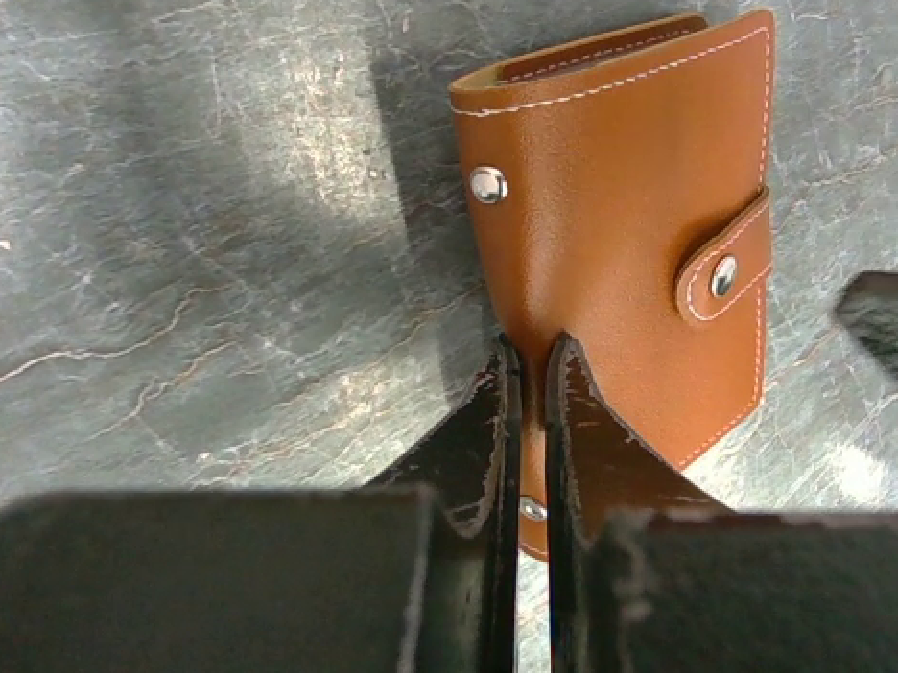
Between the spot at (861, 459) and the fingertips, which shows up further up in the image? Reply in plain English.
The fingertips are further up in the image.

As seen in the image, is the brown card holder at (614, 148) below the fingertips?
No.

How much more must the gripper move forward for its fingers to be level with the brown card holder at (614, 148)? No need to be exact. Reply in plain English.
Along the tool axis, the brown card holder at (614, 148) sits beyond the tool tip by 21 millimeters.

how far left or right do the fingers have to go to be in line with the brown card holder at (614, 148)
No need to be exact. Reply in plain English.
In the left-right direction, the brown card holder at (614, 148) is displaced from the claw by 14 millimeters right.

